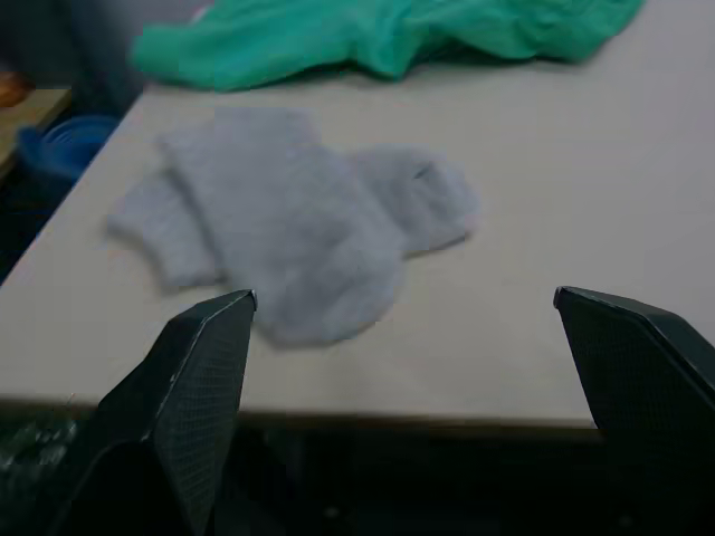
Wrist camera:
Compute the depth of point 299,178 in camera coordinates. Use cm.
~22.4 cm.
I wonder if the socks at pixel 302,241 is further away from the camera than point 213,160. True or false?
False.
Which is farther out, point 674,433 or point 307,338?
Point 307,338.
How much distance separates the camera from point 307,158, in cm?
~23.5 cm.
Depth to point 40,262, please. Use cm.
~23.2 cm.
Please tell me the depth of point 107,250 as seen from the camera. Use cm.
~22.9 cm.
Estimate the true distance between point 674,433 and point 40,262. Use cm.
~27.4 cm.
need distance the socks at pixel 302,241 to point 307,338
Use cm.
~4.6 cm.
